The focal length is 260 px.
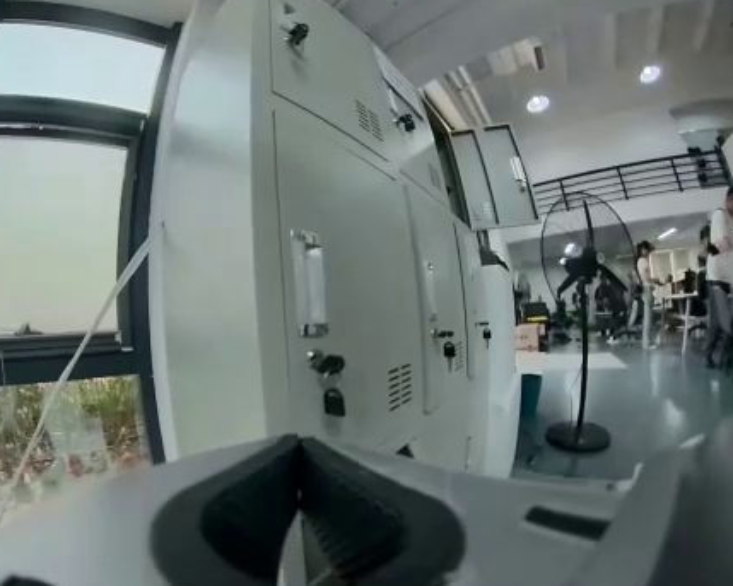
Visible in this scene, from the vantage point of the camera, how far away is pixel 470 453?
705 mm

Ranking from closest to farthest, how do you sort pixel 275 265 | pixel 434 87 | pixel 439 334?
pixel 275 265 < pixel 439 334 < pixel 434 87

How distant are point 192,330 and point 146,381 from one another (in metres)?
0.509

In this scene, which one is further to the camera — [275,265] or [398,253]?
[398,253]

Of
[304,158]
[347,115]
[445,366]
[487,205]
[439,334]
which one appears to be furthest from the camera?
[487,205]

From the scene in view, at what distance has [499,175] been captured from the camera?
0.908 m

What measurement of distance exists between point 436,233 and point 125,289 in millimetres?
863

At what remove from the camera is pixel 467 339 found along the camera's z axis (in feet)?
2.250

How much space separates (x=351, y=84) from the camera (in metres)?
0.397

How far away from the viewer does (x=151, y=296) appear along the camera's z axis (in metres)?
0.575

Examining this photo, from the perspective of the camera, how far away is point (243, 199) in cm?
21.6

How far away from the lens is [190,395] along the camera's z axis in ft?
1.080

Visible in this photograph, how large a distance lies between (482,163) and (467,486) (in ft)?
3.597

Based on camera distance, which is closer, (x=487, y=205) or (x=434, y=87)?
(x=487, y=205)

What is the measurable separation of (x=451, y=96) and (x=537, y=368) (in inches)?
179.57

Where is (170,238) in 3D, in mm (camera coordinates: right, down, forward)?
(-380, -117, 408)

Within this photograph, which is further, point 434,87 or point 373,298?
point 434,87

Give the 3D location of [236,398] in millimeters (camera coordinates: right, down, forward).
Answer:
(-127, 108, 223)

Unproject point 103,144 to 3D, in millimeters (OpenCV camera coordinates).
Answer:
(-870, -558, 532)

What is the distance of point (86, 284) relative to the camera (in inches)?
20.30

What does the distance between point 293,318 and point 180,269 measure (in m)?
0.274

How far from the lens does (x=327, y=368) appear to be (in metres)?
0.232

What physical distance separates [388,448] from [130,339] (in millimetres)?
752
